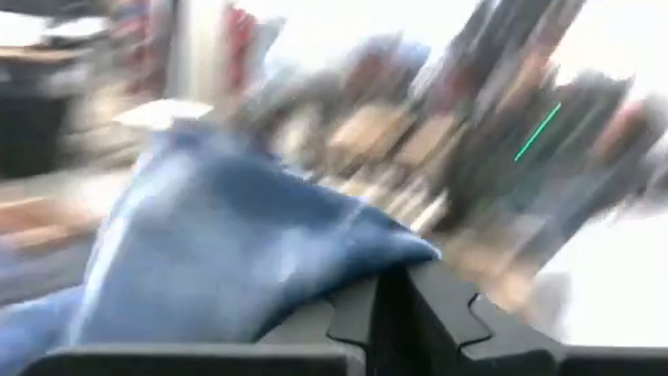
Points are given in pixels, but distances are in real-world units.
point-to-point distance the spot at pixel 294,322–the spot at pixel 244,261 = 0.024m.
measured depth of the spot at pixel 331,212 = 0.094m.
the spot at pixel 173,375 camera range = 0.035m.
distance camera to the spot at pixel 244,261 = 0.085m.
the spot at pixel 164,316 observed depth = 0.081m.
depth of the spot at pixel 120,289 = 0.084m.
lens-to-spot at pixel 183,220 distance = 0.089m.
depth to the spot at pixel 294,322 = 0.065m.
